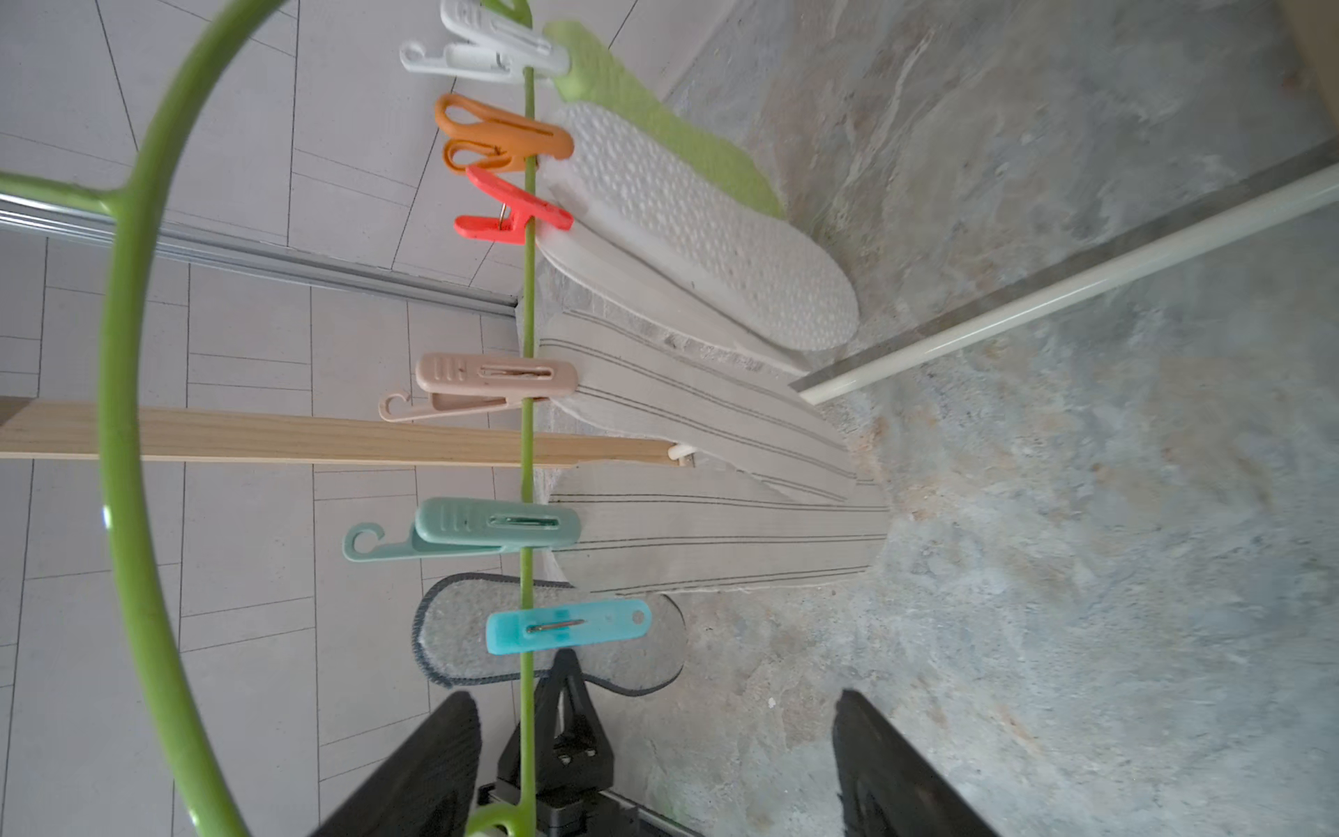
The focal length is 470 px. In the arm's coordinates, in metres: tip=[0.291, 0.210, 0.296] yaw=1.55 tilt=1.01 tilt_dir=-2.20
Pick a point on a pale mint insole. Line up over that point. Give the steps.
Pale mint insole: pixel (673, 130)
Where the gripper would land: (1047, 554)
Error right in the picture ≈ -0.109 m
Error up in the picture ≈ 0.213 m
Picture right, in the arm's axes = (cos(yaw), sin(yaw)) = (cos(1.55), sin(1.55)) = (0.021, 1.000)
Picture up, in the arm's axes = (-sin(yaw), cos(yaw)) = (-1.000, 0.021)
Move = error right × picture right + error up × picture up = -0.109 × (0.021, 1.000) + 0.213 × (-1.000, 0.021) = (-0.215, -0.105) m
Goal = tip + move = (0.291, 0.210) + (-0.215, -0.105) = (0.076, 0.105) m
Length of the move = √((-0.215)² + (-0.105)²) = 0.239 m
Lined up already (within 0.02 m)? 0.239 ≥ 0.02, so no
